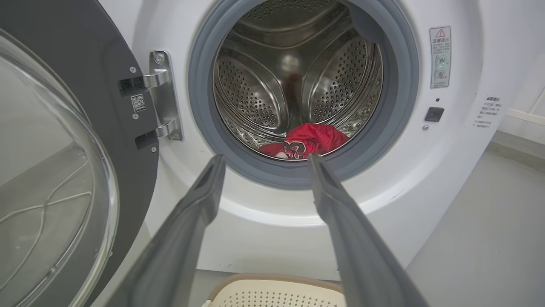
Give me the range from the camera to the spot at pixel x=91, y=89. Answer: Around 21.7cm
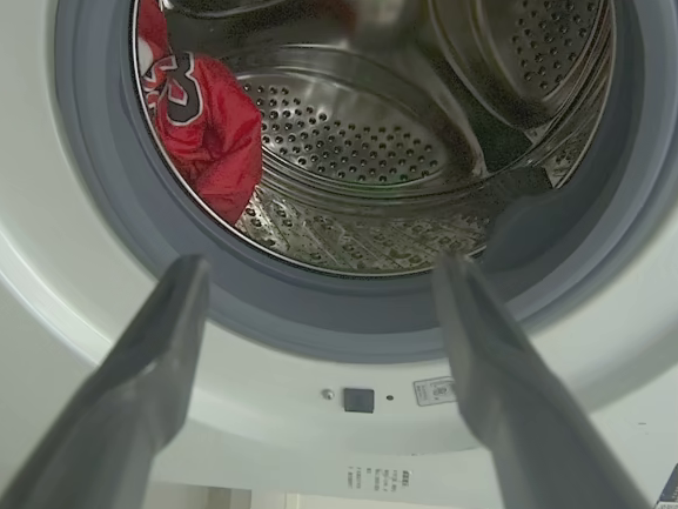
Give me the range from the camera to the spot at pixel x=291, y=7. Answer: Around 65.8cm
